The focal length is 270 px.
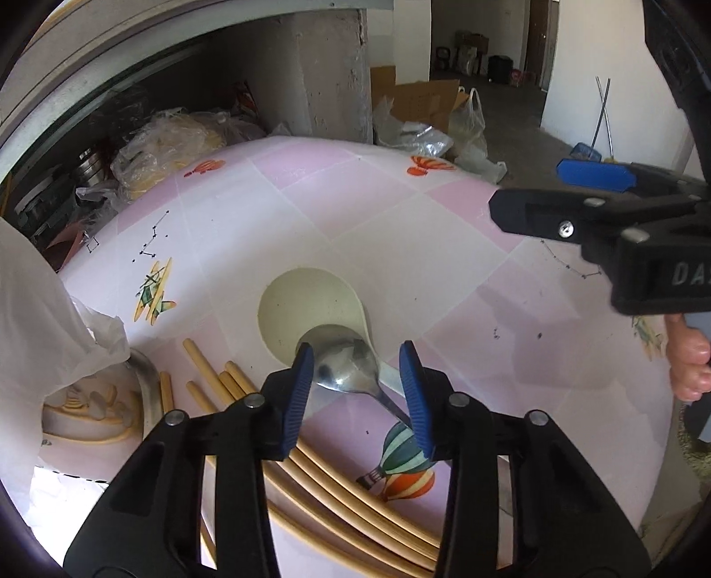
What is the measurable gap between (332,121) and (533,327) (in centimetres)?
41.6

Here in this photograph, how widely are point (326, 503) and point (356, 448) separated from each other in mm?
34

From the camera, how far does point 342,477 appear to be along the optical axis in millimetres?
108

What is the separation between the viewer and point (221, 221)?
0.234 metres

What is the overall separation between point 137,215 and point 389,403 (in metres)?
0.356

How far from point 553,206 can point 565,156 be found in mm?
2107

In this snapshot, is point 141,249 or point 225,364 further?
point 141,249

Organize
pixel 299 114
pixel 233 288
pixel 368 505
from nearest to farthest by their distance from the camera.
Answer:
pixel 368 505 → pixel 233 288 → pixel 299 114

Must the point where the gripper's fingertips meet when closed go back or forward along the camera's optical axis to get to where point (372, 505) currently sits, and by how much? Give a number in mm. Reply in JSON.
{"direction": "back", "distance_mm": 32}

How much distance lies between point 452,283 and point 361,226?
85 millimetres

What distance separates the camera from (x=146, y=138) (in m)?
0.276

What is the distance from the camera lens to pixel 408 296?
0.174 m

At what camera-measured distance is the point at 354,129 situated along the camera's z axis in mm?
434

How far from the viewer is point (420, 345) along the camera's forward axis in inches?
6.06

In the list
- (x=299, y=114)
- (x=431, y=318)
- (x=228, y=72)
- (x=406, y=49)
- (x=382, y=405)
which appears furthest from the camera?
(x=406, y=49)

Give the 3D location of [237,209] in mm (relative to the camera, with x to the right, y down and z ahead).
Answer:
(-118, -72, 244)

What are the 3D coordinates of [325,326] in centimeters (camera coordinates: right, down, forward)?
(-1.8, 2.5, 15.3)

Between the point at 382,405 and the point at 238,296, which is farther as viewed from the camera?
the point at 238,296

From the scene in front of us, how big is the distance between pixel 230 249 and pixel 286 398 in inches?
6.66

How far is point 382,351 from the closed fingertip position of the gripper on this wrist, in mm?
27

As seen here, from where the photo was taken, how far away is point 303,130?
1.319 ft

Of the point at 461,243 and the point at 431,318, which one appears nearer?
the point at 431,318

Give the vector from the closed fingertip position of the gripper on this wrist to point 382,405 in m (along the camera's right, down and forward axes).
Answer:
(0.014, 0.030, 0.004)

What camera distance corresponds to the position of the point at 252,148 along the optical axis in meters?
0.332

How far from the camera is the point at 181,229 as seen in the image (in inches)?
9.22

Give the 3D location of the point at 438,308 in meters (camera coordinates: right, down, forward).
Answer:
(0.051, 0.017, 0.167)

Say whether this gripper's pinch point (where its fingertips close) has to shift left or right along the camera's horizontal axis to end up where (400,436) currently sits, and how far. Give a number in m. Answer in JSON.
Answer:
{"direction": "right", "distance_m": 0.022}
